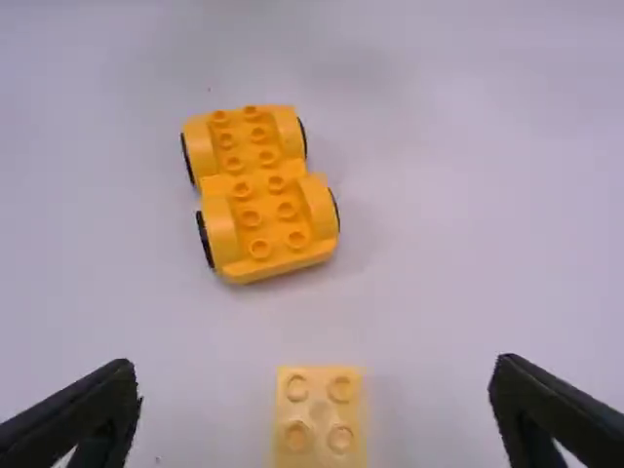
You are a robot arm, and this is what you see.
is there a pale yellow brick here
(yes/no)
Yes.
